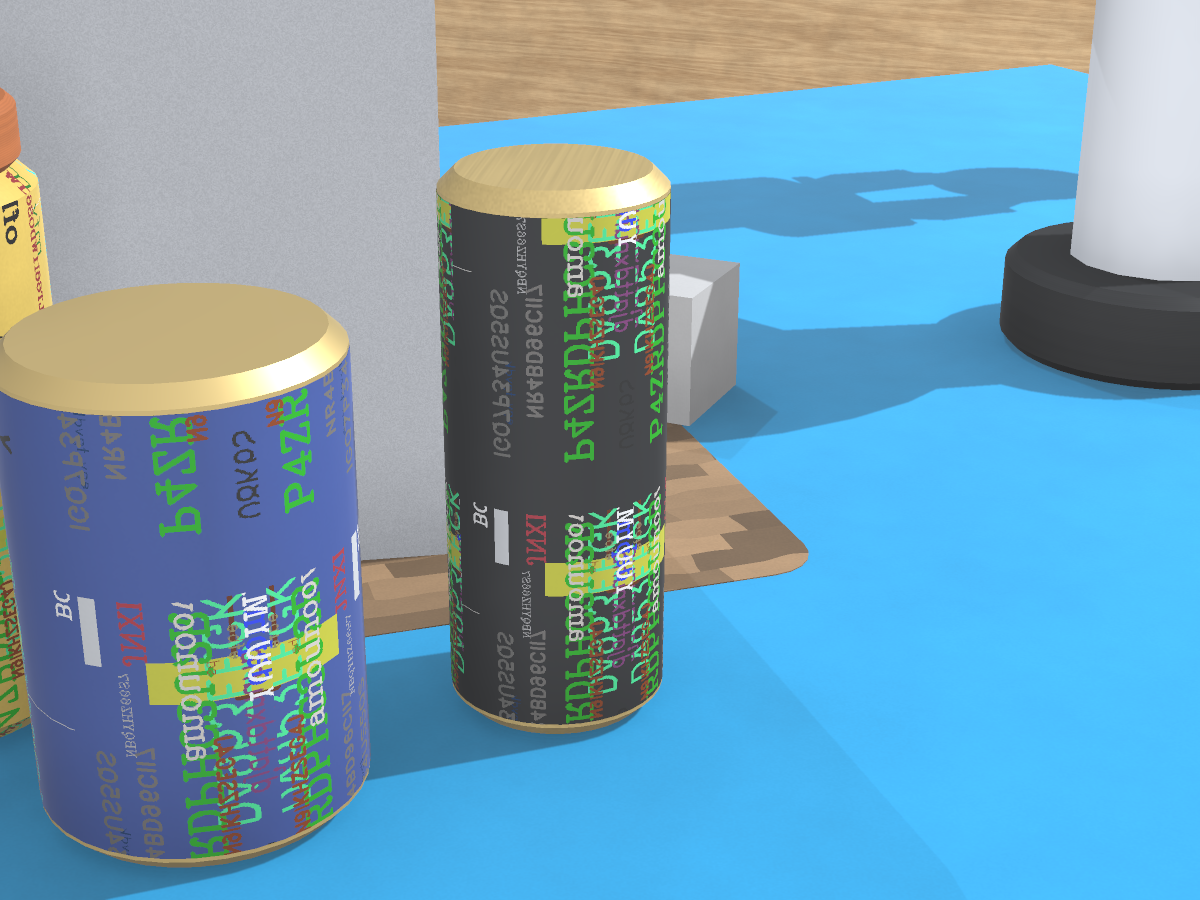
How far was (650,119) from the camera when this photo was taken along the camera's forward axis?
43.02 inches

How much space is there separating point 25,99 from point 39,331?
0.372 feet

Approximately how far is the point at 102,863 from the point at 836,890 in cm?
15.7

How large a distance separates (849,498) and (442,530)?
0.13 m

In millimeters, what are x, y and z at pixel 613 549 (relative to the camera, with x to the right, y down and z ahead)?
(3, 23, 427)

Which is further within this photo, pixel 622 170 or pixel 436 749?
pixel 436 749

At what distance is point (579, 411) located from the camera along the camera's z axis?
1.347 ft

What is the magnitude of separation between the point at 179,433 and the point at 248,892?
0.333 ft

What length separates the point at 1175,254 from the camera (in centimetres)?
67.0

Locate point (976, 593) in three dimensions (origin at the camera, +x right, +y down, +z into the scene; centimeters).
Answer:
(10.5, 4.0, 51.6)

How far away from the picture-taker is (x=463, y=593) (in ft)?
1.44

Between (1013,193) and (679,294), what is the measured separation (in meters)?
0.37

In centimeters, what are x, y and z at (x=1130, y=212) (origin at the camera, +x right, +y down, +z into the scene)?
(19.3, -8.6, 67.1)

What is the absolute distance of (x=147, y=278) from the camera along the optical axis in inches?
19.39

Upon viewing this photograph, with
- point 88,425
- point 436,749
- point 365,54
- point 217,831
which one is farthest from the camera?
point 365,54

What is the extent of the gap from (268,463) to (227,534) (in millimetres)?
16

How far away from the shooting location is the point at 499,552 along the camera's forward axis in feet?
1.40

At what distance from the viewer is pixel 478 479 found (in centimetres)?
42.3

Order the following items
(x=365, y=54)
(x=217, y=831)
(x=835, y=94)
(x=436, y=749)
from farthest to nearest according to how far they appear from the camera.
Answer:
(x=835, y=94) > (x=365, y=54) > (x=436, y=749) > (x=217, y=831)

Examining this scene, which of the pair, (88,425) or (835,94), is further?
(835,94)

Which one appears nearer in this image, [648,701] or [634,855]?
[634,855]

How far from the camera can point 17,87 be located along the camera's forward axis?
18.45 inches

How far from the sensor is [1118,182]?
671 millimetres
